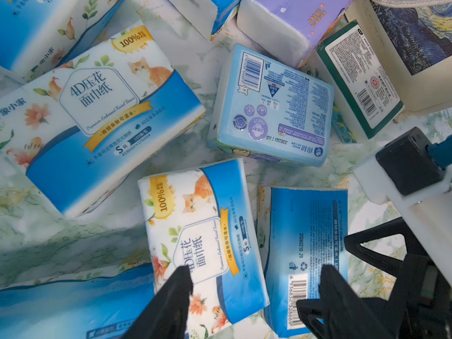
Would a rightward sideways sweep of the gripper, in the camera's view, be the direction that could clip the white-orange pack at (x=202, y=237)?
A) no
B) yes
A
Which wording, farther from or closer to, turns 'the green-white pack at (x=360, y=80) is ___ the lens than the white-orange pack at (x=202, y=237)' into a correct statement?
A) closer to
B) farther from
B
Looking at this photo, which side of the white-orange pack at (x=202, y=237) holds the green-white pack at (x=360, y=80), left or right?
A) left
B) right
B
